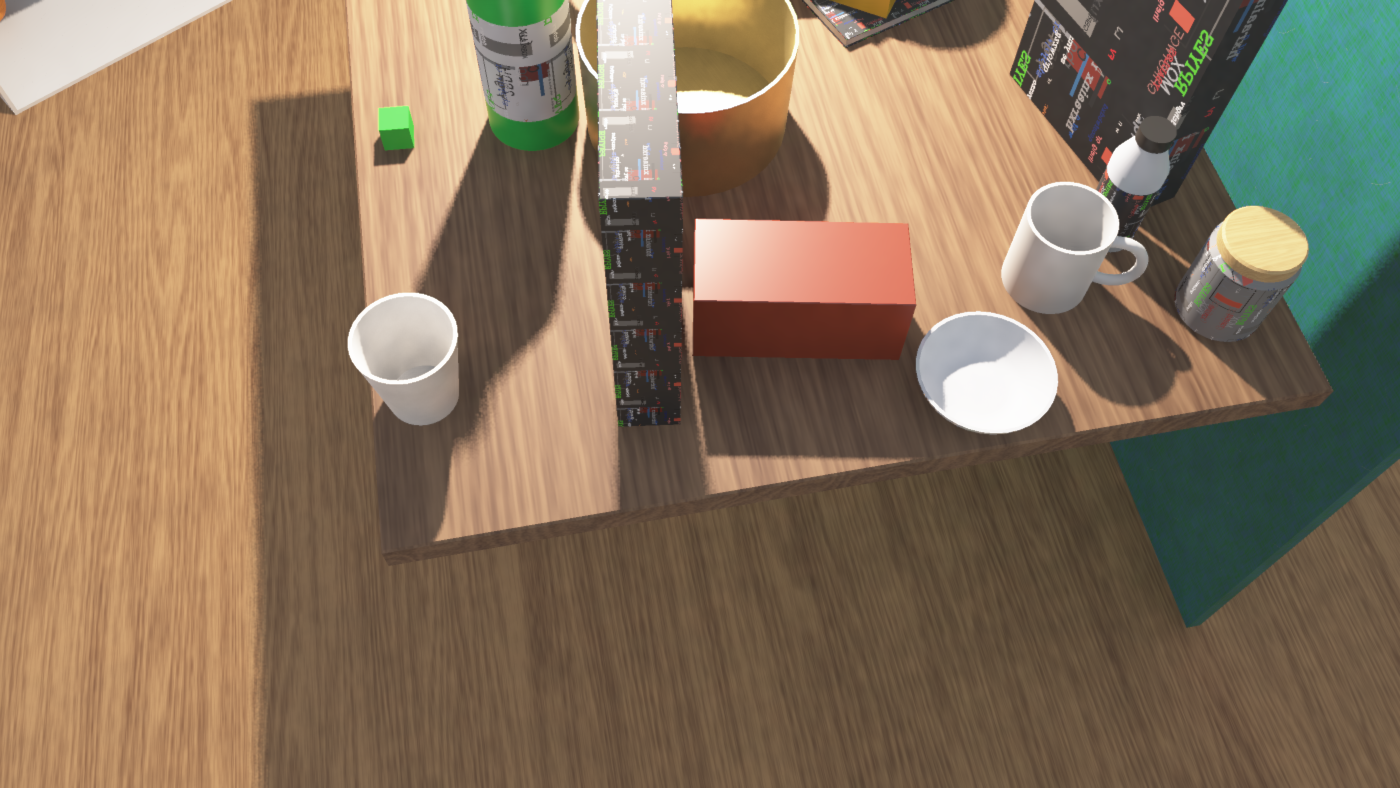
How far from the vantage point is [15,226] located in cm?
191.1

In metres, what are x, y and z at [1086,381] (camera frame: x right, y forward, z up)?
(0.333, 1.010, 0.011)

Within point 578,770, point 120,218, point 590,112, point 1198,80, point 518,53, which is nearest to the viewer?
point 1198,80

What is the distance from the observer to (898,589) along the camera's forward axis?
163.2 cm

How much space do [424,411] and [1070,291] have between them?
55.7cm

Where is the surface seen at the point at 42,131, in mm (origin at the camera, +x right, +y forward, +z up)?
(-1128, 2012, 450)

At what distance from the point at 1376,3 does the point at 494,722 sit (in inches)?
50.03

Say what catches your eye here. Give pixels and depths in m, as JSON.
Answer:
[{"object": "block", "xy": [396, 128], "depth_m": 1.100}, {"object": "bottle", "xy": [1138, 173], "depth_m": 0.992}]

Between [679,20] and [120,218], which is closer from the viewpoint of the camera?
[679,20]

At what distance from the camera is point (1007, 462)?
1.73 metres

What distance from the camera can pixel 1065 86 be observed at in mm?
1111

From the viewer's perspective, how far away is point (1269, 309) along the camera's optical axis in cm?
99.2

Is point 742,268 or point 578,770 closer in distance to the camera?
point 742,268

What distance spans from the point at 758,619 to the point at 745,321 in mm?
740

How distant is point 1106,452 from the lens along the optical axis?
1745mm

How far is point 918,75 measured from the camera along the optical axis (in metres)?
1.19

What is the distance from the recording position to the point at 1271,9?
906mm

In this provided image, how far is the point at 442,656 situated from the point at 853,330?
86.1 cm
